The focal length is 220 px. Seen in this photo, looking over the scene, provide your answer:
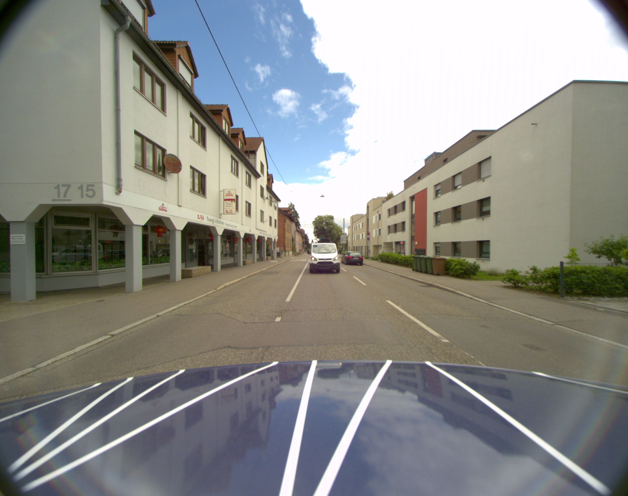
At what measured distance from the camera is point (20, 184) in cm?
663

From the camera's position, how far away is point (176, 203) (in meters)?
10.1

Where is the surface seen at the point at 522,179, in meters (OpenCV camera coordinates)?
(12.08, -4.17, 12.88)

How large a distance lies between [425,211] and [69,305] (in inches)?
1067

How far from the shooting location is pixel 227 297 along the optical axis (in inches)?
319

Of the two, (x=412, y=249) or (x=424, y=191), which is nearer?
(x=424, y=191)

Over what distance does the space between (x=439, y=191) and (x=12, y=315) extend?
90.6 ft

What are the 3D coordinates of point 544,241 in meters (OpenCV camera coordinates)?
(12.07, -0.50, 11.61)

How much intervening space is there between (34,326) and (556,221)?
772 inches

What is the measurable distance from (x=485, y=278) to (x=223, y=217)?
1622cm

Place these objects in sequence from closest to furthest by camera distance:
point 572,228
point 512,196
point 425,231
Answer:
point 572,228, point 512,196, point 425,231

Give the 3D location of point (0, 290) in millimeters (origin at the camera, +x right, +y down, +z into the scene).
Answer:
(-11443, 1442, 8026)

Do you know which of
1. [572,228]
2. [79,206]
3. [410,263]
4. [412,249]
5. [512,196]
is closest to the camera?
[79,206]

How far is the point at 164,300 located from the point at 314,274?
8599mm

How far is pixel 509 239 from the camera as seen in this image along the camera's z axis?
13714 mm

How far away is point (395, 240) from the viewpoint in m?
33.2

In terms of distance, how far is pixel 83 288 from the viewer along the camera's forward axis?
8709mm

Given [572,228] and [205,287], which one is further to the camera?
[572,228]

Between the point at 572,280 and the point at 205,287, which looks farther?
the point at 205,287

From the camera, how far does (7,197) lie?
21.8ft

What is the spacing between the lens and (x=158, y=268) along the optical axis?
12367mm

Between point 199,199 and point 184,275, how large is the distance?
421 cm

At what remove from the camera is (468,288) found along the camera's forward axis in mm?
9111
